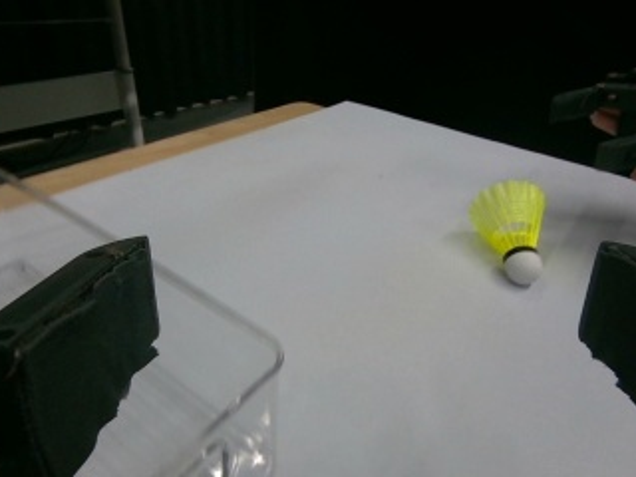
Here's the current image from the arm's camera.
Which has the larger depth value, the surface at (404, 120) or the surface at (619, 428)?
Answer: surface at (404, 120)
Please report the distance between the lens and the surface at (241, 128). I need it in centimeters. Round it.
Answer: 61
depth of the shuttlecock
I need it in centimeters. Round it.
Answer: 34
